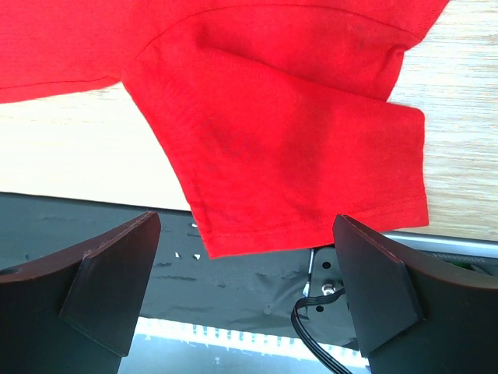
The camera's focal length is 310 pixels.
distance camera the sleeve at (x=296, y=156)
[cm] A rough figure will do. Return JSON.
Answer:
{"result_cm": 21}
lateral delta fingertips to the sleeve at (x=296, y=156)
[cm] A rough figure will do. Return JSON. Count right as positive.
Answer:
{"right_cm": 3}
